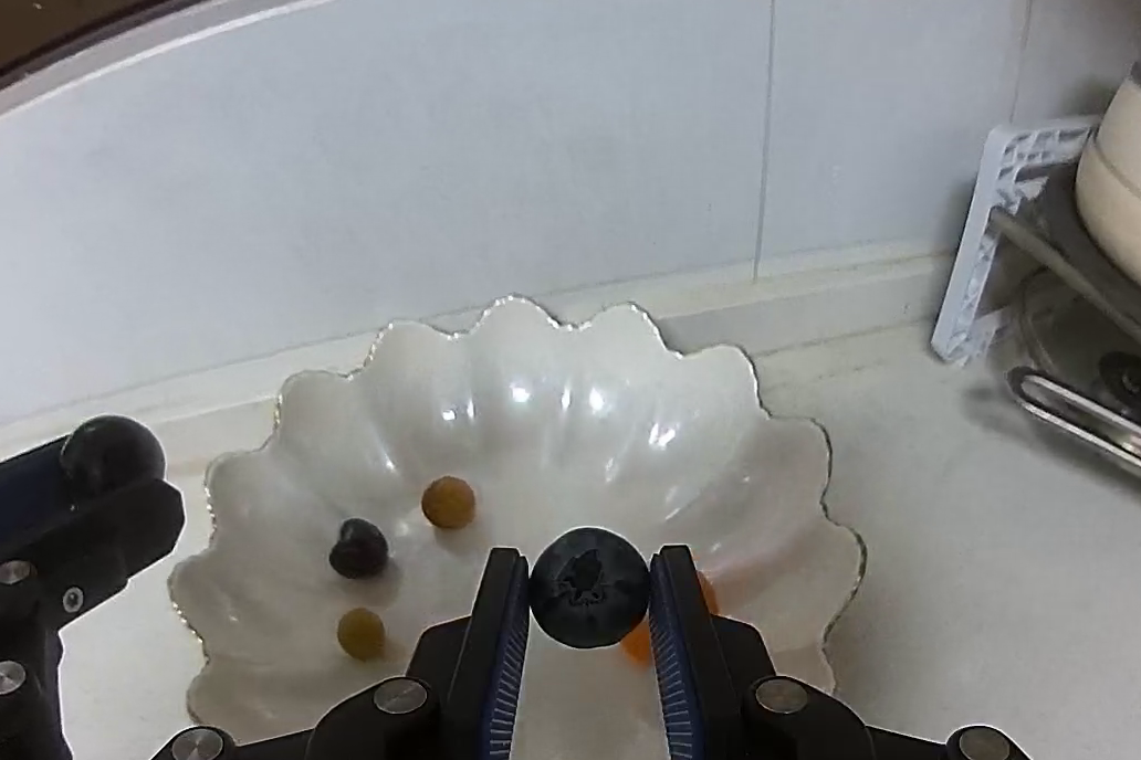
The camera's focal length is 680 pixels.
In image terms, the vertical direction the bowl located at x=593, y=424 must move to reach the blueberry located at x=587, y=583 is down.
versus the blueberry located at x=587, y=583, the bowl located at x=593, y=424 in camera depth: farther
